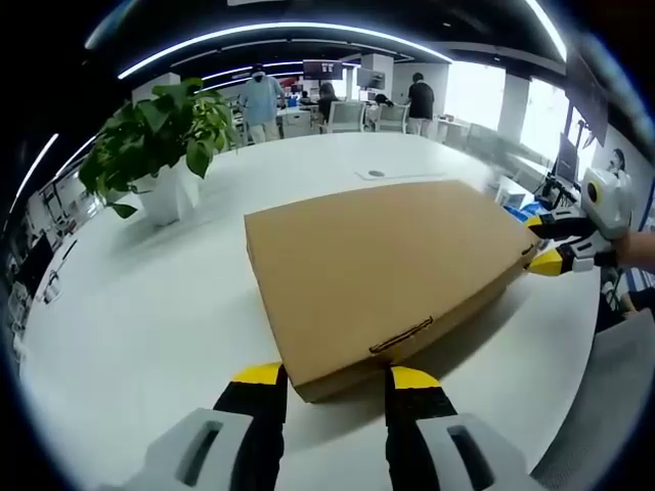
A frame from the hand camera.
<question>Quick one: depth of the surface at <361, 304>, in centimetres?</question>
<answer>11.3</answer>
<question>Where along the depth axis is the surface at <307, 390>, counting from the camera, in centimetres?</question>
<answer>9.2</answer>
<question>am i right that the surface at <423, 131> is further from camera than the surface at <291, 146></question>
<answer>yes</answer>
<question>Is the surface at <251, 271> further back in the scene than the surface at <349, 121>?</question>
<answer>no</answer>
<question>Estimate the camera's range to the surface at <418, 339>. (in centimetres)</question>
<answer>10.9</answer>
<question>How far is the surface at <349, 121> to the surface at <291, 146>, in centimetres?</question>
<answer>198.3</answer>
